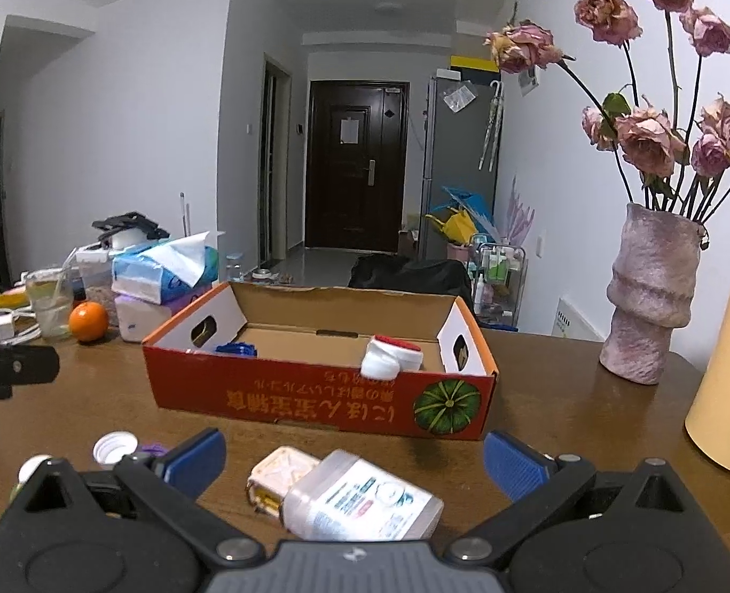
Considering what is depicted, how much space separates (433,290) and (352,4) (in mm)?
3240

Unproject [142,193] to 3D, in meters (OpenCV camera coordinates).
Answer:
(-1.663, -0.824, 2.608)

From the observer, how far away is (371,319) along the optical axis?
541 mm

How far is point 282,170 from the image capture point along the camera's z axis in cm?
389.0

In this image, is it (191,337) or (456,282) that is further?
(456,282)

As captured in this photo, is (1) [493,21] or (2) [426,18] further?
(2) [426,18]

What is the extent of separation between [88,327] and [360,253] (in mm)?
4224

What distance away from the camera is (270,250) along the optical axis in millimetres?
3925

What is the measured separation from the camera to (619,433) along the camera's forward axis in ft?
1.130

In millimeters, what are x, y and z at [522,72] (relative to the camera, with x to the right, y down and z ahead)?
(923, -1343, 1950)

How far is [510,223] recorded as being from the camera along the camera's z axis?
231.7cm

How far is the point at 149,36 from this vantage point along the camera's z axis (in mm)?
2245

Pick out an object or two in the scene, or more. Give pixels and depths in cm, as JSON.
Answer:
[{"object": "small cream case", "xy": [277, 473], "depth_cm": 24.2}, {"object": "box", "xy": [323, 396], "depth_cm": 32.8}, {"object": "white bottle", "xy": [363, 498], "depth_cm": 21.4}]

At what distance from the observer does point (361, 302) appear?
1.756 ft

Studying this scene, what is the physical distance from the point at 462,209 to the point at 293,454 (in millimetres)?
2529

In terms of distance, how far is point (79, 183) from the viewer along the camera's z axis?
2.625 metres

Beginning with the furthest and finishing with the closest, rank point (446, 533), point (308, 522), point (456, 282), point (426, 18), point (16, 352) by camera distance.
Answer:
point (426, 18)
point (456, 282)
point (446, 533)
point (308, 522)
point (16, 352)

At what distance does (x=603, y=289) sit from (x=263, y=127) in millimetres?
3296
